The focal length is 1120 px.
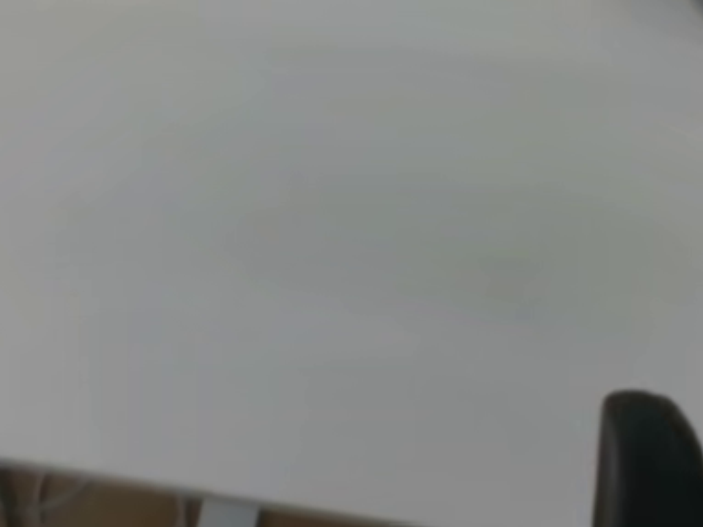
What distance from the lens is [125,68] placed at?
54.1cm

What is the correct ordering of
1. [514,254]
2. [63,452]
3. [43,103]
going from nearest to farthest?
1. [63,452]
2. [514,254]
3. [43,103]

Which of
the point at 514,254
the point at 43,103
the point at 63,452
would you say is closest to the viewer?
the point at 63,452

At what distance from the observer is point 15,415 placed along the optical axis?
471 mm

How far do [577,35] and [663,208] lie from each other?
0.330 ft

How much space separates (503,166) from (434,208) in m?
0.040

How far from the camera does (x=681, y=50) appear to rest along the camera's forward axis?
1.776 feet

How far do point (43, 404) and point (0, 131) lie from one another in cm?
13.5

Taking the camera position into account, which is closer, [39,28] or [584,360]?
[584,360]

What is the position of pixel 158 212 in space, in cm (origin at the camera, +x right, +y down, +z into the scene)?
(-8.6, -2.3, 50.9)

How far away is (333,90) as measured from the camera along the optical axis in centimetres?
53.5

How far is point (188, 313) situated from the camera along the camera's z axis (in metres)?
0.489

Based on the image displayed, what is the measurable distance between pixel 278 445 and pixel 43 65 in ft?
0.720

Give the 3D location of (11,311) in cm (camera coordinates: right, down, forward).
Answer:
(-14.4, 2.0, 49.1)

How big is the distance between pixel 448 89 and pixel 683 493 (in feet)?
1.467

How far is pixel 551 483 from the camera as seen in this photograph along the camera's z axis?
45.7 centimetres

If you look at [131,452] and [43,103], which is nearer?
[131,452]

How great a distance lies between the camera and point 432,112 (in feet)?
1.734

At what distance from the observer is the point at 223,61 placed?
0.542 meters

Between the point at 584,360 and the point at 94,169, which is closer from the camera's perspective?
the point at 584,360

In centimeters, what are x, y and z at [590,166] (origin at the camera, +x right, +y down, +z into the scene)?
(11.1, -4.5, 51.6)

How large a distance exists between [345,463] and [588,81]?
0.714 ft

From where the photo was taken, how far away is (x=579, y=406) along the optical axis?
46.9 cm
